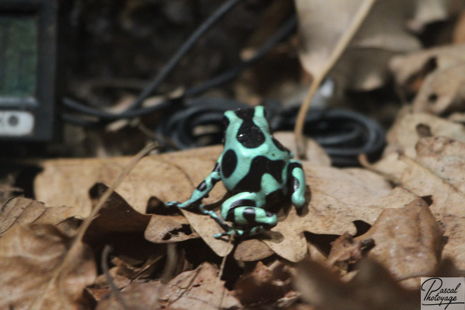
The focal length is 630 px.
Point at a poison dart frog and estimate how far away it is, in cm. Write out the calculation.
Pixel: (250, 175)
Endpoints: (236, 235), (263, 107)
Apparent size = sqrt((263 - 236)**2 + (235 - 107)**2) = 131 px
True size ~ 3.2 cm
Depth = focal length * true size / apparent size = 630 * 3.2 / 131 = 15.4 cm
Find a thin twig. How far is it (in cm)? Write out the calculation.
Pixel: (87, 223)
Endpoints: (31, 308), (151, 143)
Apparent size = sqrt((151 - 31)**2 + (308 - 143)**2) = 204 px
True size ~ 4.6 cm
Depth = focal length * true size / apparent size = 630 * 4.6 / 204 = 14.2 cm
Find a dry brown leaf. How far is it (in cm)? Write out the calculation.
Pixel: (190, 173)
Endpoints: (42, 175), (408, 202)
Apparent size = sqrt((408 - 42)**2 + (202 - 175)**2) = 367 px
True size ~ 9.5 cm
Depth = focal length * true size / apparent size = 630 * 9.5 / 367 = 16.3 cm
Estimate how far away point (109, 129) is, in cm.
22.9
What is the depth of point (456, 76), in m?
0.197
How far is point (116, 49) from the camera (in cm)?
25.5
